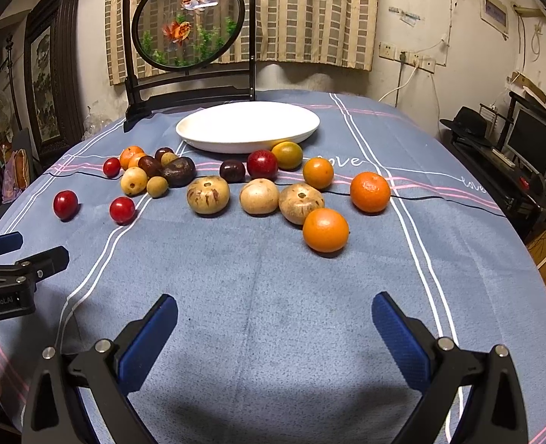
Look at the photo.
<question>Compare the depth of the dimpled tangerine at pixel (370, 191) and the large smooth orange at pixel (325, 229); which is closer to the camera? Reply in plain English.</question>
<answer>In this photo, of the dimpled tangerine at pixel (370, 191) and the large smooth orange at pixel (325, 229), the one closer to the camera is the large smooth orange.</answer>
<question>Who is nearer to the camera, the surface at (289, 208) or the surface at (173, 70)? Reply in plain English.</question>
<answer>Between the surface at (289, 208) and the surface at (173, 70), the lens is nearest to the surface at (289, 208).</answer>
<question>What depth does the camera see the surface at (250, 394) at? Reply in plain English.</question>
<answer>The surface at (250, 394) has a depth from the camera of 11.2cm.</answer>
